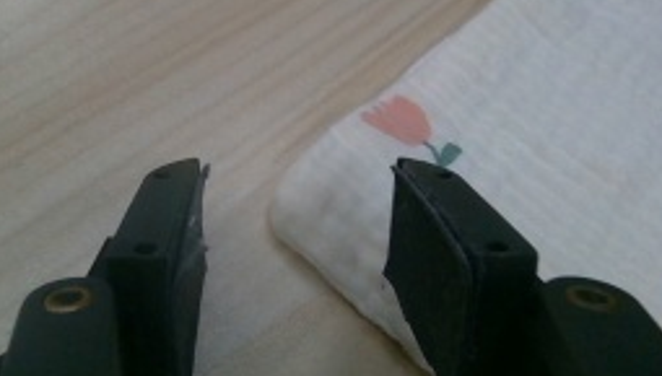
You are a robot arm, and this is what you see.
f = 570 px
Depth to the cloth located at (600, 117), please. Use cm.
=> Around 16.8 centimetres.
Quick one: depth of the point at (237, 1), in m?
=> Looks like 0.150 metres.
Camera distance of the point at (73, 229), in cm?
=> Maybe 10.9 centimetres.
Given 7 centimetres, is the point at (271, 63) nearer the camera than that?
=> no
